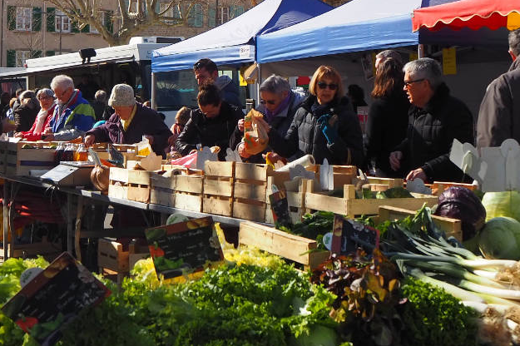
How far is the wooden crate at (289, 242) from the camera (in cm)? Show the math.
Edge pixels: (239, 229), (327, 260)
True size ≈ 34.9 cm
Apparent size = √((327 − 239)² + (260 − 229)²) = 93 px
Focal length ≈ 840 px
Distance from the camera = focal length × true size / apparent size = 840 × 34.9 / 93 = 315.2 cm
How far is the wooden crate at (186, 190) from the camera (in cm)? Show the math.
Edge pixels: (188, 173), (188, 210)
True size ≈ 21.4 cm
Apparent size = 210 − 173 = 37 px
Distance from the camera = focal length × true size / apparent size = 840 × 21.4 / 37 = 485.8 cm
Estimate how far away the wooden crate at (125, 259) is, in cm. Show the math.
Edge pixels: (97, 255), (148, 255)
True size ≈ 32.9 cm
Apparent size = 148 − 97 = 51 px
Distance from the camera = focal length × true size / apparent size = 840 × 32.9 / 51 = 541.9 cm
